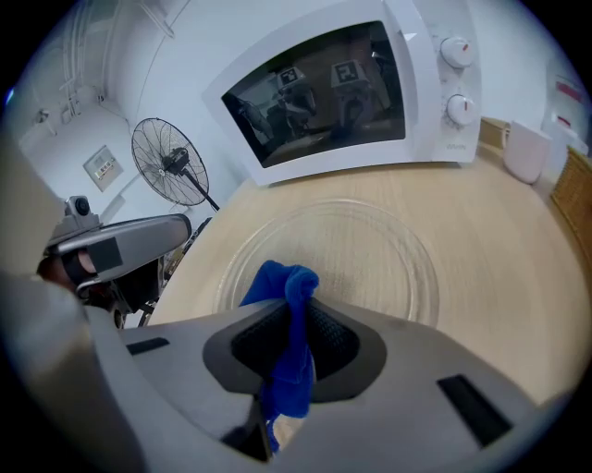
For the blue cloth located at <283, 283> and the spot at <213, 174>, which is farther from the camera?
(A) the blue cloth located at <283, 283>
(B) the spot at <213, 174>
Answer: (B)
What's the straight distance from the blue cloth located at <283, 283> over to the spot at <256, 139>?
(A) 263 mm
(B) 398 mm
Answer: (A)
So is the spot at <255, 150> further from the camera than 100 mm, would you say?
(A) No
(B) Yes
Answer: (B)
